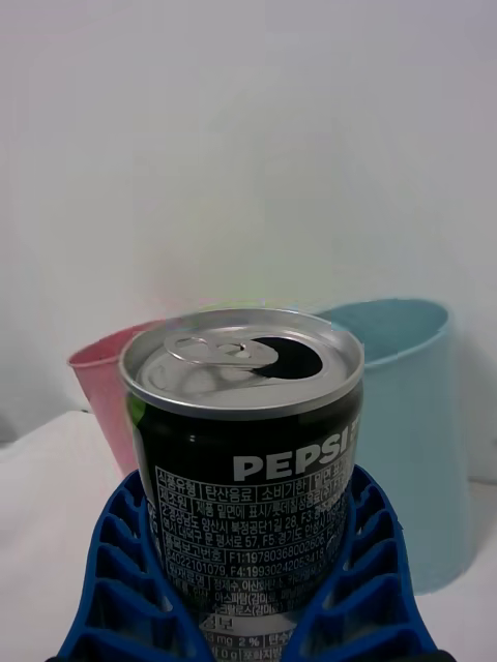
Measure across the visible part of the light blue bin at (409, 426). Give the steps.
True size ≈ 25.7 cm
Opposite edges: (380, 300), (452, 578)
Size in the image = √((452 - 380)² + (578 - 300)²) = 287 px
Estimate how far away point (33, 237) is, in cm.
78.7
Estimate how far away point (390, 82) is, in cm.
35.2
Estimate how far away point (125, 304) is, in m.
0.70
